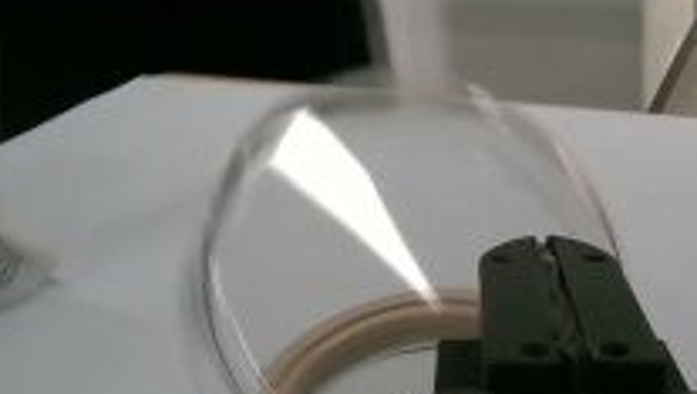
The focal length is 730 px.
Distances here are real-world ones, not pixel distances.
- measured distance the spot at (607, 139) to the spot at (25, 318): 334 mm
- nearest pick (the spot at (506, 298), the spot at (607, 139)): The spot at (506, 298)
- the spot at (685, 75) observed depth: 2074 mm
- the spot at (173, 106) vs the spot at (641, 237) nearer: The spot at (641, 237)
- range the spot at (31, 58) to the spot at (685, 75): 1708 mm
- distant one of the spot at (31, 58), the spot at (25, 318): The spot at (31, 58)
